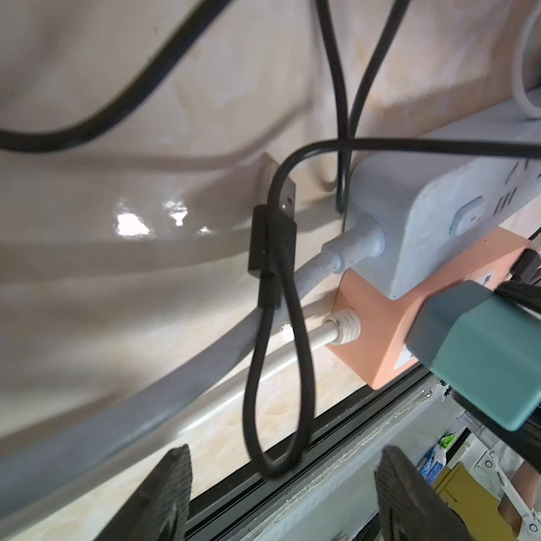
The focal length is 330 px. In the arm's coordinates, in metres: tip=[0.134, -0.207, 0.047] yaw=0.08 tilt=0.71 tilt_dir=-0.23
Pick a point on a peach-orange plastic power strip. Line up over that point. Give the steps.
Peach-orange plastic power strip: pixel (371, 326)
Spot straight below the gripper: (222, 395)
Error right in the image ~ 0.061 m
Error up in the image ~ 0.004 m
Image right, in the arm's axes = (cos(yaw), sin(yaw)) = (cos(0.08), sin(0.08)) = (0.997, 0.080)
Image up, in the arm's axes = (-sin(yaw), cos(yaw)) = (-0.080, 0.997)
Move = error right * image right + error up * image up = 0.061 * (0.997, 0.080) + 0.004 * (-0.080, 0.997) = (0.060, 0.009) m
New position = tip + move = (0.134, -0.207) + (0.060, 0.009) = (0.194, -0.198) m
Length of the move = sqrt(0.060**2 + 0.009**2) = 0.061 m
Lined up before the move (within 0.02 m)? 0.061 >= 0.02, so no
